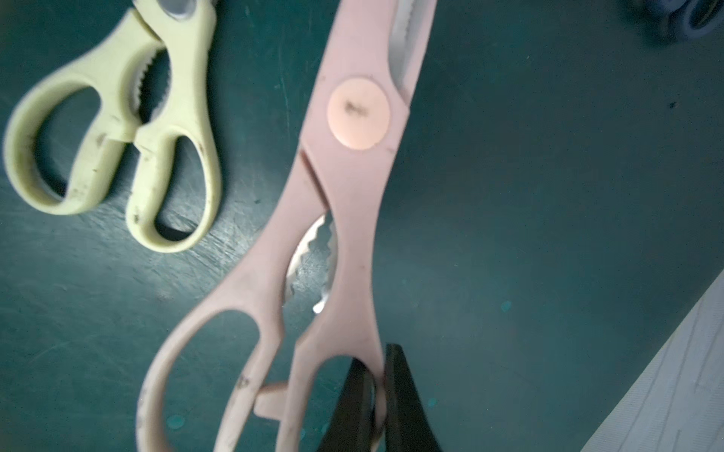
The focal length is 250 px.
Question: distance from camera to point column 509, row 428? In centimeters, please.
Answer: I'd estimate 26.0 centimeters.

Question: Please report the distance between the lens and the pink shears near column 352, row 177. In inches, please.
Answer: Roughly 2.8 inches.

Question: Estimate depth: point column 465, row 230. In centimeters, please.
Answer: Looks like 18.0 centimeters.

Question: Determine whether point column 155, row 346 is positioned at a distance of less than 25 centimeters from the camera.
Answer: yes

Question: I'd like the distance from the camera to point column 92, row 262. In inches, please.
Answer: It's about 5.5 inches away.

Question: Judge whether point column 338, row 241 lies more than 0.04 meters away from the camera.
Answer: yes

